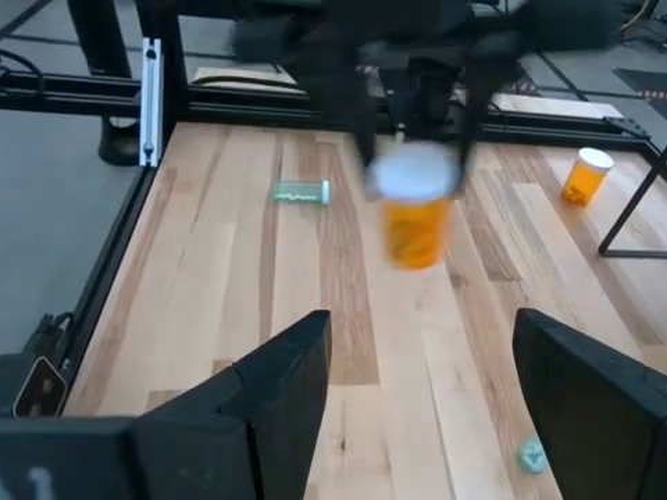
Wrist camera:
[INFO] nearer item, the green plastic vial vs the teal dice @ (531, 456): The teal dice.
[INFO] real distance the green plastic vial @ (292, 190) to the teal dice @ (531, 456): 37.0 cm.
